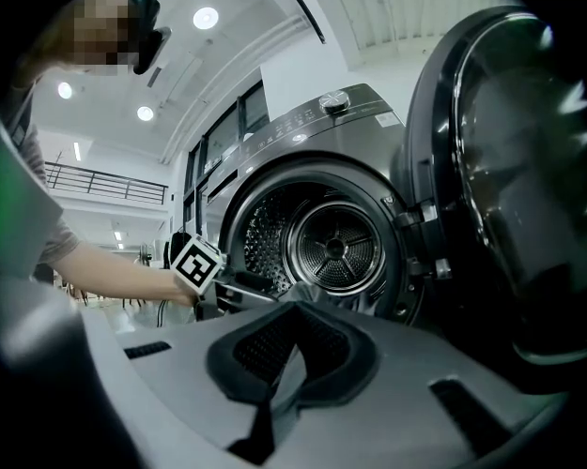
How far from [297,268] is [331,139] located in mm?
655

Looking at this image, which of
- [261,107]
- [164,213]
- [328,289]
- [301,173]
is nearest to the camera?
[301,173]

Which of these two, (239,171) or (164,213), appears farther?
(164,213)

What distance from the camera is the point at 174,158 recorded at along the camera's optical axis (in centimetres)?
377.2

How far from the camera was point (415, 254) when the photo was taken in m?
0.15

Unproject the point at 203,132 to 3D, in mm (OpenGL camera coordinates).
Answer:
(-2761, 3096, -3319)

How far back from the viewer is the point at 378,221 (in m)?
0.21

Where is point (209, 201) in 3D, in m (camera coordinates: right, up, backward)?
(-0.282, 0.112, -0.431)

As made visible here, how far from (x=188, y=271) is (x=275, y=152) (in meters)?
0.29

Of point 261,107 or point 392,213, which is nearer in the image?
point 392,213

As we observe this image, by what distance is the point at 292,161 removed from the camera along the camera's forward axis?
0.917 feet

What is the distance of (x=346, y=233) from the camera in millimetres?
677

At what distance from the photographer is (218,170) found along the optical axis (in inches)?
16.79

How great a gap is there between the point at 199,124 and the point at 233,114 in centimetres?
123.5

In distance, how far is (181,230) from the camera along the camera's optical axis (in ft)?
8.89

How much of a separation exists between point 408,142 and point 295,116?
0.838 ft

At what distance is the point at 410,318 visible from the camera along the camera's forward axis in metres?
0.17

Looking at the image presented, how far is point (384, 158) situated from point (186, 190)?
489.0 centimetres

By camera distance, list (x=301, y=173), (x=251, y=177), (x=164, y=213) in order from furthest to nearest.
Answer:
(x=164, y=213), (x=251, y=177), (x=301, y=173)

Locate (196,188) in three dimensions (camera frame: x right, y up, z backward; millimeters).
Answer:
(-2404, 1147, -3024)

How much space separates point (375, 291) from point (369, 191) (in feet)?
1.75

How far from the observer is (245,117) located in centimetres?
256.5

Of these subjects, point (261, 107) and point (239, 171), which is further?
point (261, 107)
